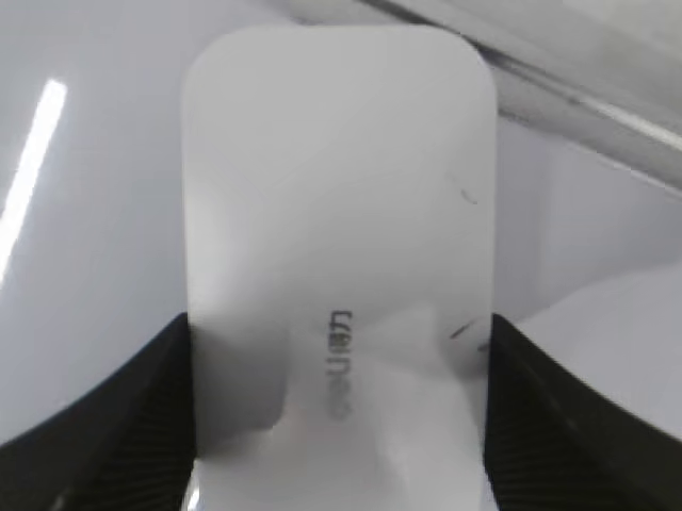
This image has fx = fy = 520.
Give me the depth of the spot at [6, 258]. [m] 0.142 meters.
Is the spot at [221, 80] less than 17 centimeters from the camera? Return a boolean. True
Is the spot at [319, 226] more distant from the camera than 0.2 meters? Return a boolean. False
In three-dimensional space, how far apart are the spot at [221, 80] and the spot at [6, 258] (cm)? 8.8 centimeters.
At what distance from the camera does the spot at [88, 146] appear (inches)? 5.3 inches.
